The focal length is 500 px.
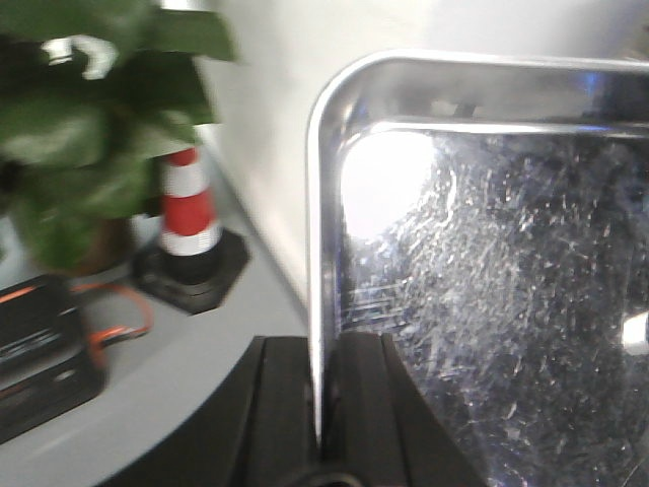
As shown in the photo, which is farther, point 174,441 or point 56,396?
point 56,396

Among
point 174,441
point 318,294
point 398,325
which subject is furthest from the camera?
point 398,325

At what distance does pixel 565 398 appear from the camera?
0.538 ft

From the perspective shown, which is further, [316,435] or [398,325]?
[398,325]

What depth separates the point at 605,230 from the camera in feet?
0.61

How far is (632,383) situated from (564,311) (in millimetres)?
36

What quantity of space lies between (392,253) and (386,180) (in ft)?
0.09

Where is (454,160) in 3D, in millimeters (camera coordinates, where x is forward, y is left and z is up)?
(173, -49, 21)

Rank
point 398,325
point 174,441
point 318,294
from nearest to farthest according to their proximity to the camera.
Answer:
point 174,441
point 318,294
point 398,325

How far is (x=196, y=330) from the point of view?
1.15 meters

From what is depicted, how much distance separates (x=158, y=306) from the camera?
1.18 metres

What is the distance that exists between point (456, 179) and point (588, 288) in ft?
0.20

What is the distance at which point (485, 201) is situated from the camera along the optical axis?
0.17 meters

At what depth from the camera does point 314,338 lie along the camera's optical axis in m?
0.11

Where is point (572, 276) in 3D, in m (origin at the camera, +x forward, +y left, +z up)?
(0.175, -0.090, -0.019)

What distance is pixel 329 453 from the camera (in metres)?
0.09

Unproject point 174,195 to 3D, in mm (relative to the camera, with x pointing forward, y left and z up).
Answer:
(1107, 303, 61)

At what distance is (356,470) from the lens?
7.6 centimetres

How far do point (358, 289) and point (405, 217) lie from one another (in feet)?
0.09

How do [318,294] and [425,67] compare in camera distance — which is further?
[425,67]

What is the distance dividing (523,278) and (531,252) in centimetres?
1.0

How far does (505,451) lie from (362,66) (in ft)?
0.42

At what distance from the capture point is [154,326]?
3.730 feet
